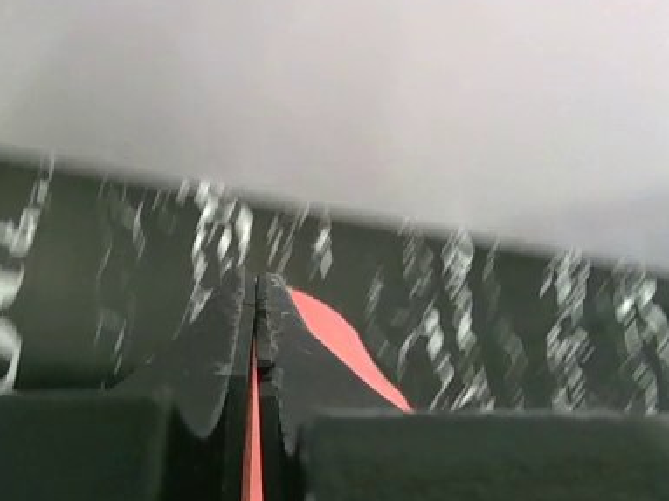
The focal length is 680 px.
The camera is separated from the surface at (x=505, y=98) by 35.7 cm.
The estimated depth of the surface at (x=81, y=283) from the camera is 37.7 cm.
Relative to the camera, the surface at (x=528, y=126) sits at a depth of 39.1 cm.
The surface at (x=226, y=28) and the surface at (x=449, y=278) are 32.6 cm apart.
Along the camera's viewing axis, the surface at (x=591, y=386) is 61.3 cm out.
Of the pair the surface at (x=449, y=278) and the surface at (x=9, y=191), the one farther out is the surface at (x=449, y=278).
